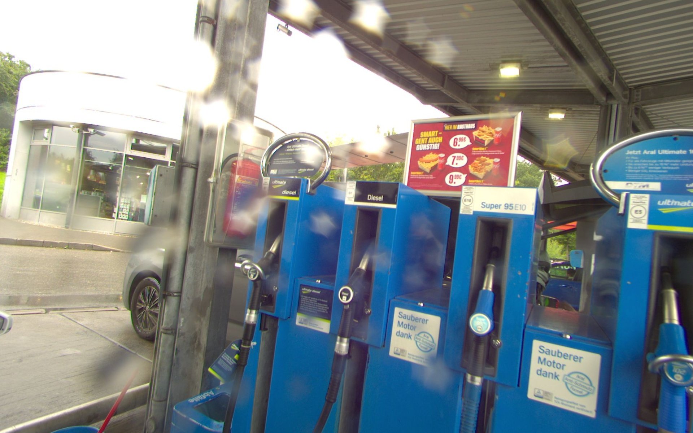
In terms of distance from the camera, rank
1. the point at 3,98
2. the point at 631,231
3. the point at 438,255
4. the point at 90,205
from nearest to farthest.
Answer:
the point at 631,231
the point at 438,255
the point at 90,205
the point at 3,98

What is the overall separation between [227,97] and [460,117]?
1321 mm

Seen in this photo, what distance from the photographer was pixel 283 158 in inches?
54.4

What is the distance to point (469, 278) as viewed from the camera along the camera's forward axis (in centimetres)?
233

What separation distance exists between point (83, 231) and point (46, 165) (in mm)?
4108

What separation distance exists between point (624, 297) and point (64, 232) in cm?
1420

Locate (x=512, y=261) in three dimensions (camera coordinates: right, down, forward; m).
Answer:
(1.03, 0.21, 2.23)

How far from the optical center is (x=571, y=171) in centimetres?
1405

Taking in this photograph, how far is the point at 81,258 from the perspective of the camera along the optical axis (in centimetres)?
834

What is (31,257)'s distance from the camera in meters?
7.60

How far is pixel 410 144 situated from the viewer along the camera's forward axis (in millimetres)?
1344

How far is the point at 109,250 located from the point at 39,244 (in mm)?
1476

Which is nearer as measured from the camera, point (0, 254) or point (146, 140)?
point (0, 254)

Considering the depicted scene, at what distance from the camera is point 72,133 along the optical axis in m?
14.6

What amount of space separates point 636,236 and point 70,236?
43.0 feet

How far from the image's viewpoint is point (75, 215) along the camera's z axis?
12.9 m

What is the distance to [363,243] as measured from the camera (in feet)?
5.84

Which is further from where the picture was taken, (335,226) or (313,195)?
(335,226)

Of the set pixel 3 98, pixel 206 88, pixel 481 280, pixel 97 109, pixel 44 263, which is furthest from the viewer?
pixel 3 98

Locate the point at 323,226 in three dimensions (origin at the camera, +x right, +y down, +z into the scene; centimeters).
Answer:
(-10, 0, 142)

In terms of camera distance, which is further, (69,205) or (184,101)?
(69,205)

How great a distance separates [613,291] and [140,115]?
14.8 m

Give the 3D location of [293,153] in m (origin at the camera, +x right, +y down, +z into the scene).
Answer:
(-0.23, -0.30, 1.51)
